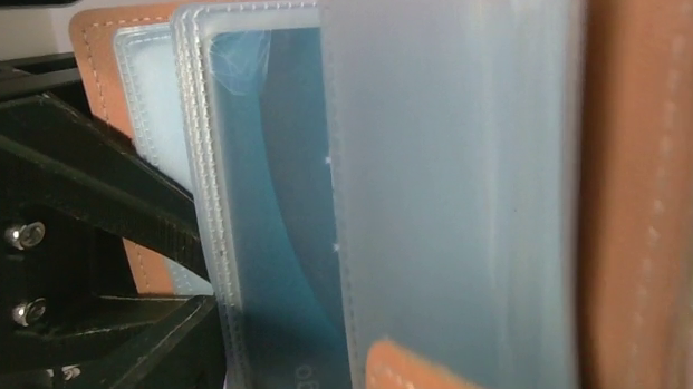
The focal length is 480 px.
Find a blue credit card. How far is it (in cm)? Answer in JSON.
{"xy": [269, 119], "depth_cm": 8.6}
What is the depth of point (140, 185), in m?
0.10
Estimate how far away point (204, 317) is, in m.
0.09
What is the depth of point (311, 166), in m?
0.09
